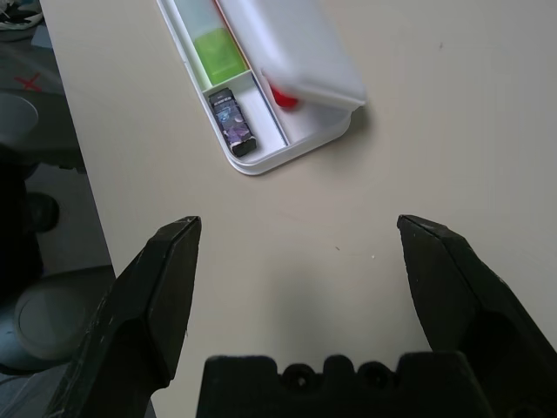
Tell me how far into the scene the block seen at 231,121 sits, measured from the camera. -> 8.5 inches.
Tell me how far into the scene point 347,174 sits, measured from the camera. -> 8.2 inches.
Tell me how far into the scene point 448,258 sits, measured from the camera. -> 3.5 inches.
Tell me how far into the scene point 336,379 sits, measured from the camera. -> 2.3 inches.
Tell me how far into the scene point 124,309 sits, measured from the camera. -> 3.0 inches.
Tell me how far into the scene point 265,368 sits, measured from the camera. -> 2.4 inches.
